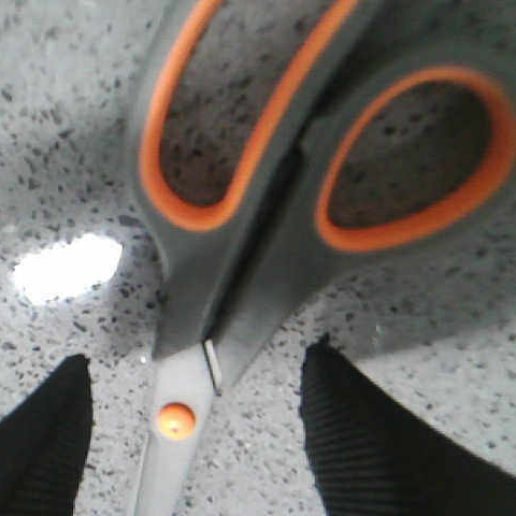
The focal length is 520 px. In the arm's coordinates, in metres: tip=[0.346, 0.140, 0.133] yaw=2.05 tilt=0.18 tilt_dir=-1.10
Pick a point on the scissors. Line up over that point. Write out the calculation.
Scissors: pixel (246, 257)
Going straight down, the gripper lands at: (211, 354)
Offset right in the picture ~ 0.008 m
Offset up in the picture ~ 0.026 m
Picture right, in the arm's axes = (cos(yaw), sin(yaw)) = (cos(2.05), sin(2.05)) = (-0.461, 0.887)
Picture up, in the arm's axes = (-sin(yaw), cos(yaw)) = (-0.887, -0.461)
Move = offset right * picture right + offset up * picture up = 0.008 * (-0.461, 0.887) + 0.026 * (-0.887, -0.461) = (-0.027, -0.005) m
Target = tip + move = (0.346, 0.140) + (-0.027, -0.005) = (0.319, 0.135) m
Distance to move = sqrt((-0.027)**2 + (-0.005)**2) = 0.027 m
Lined up before moving (within 0.02 m)? 0.027 >= 0.02, so no
